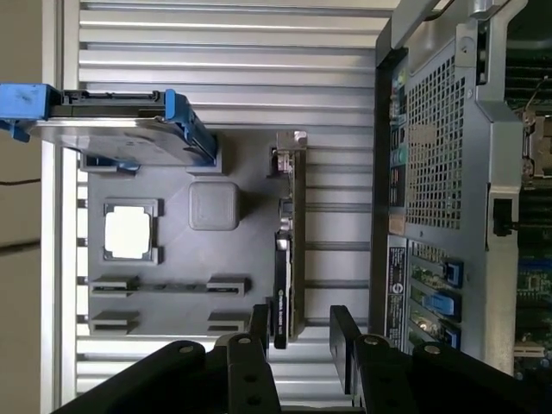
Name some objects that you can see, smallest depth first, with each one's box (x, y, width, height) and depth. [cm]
gray metal computer case: [369, 0, 181, 379]; 20.3 cm
gray plastic tray: [88, 131, 198, 204]; 33.9 cm

